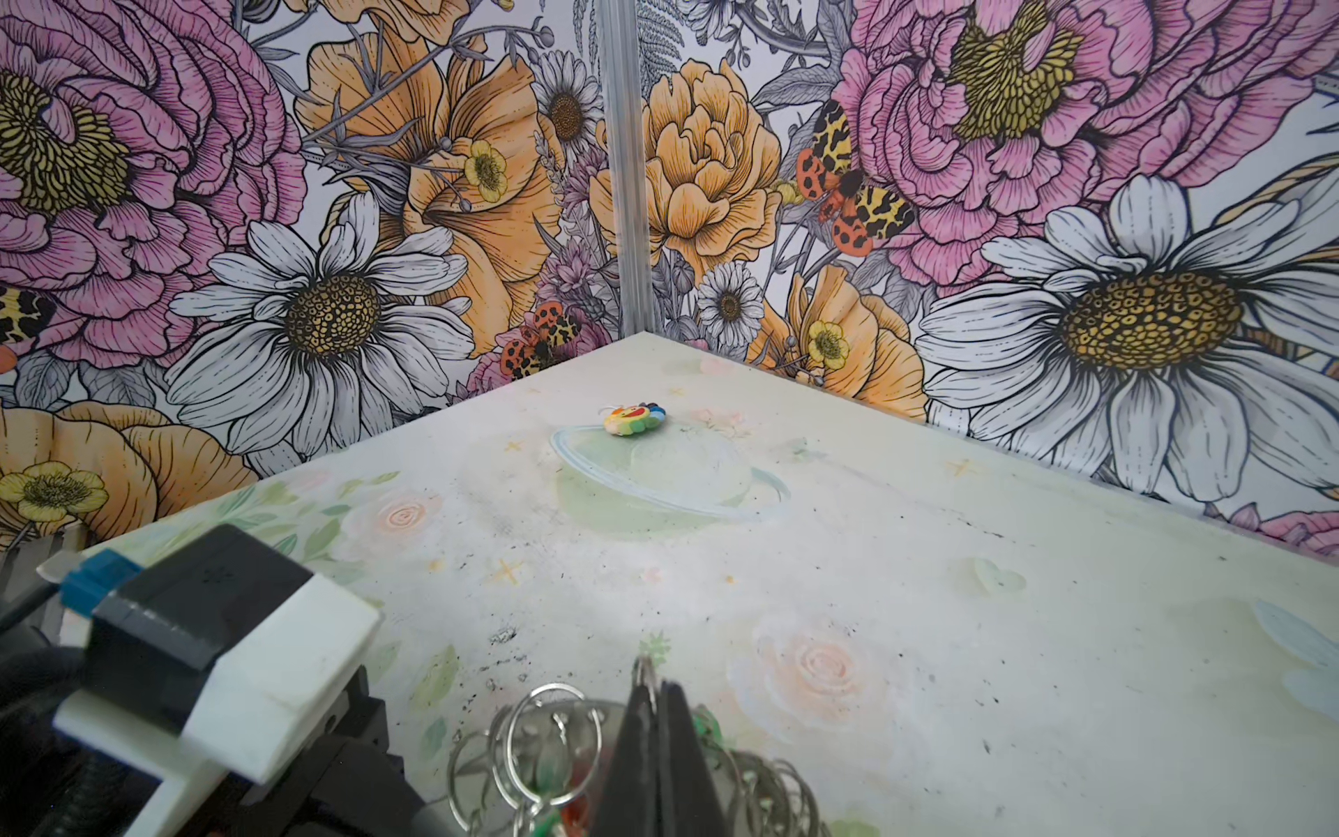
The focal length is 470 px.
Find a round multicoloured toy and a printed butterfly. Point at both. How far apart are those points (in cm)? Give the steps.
Round multicoloured toy: pixel (630, 420), depth: about 52.6 cm
Printed butterfly: pixel (872, 213), depth: about 52.0 cm
Offset across the image: about 34.5 cm
Depth offset = 52.6 - 52.0 = 0.6 cm
Total distance = sqrt(offset across the image^2 + depth offset^2) = sqrt(34.5^2 + 0.6^2) = 34.5 cm
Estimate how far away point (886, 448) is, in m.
0.489
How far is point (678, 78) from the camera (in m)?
0.636
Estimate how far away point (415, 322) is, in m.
0.614
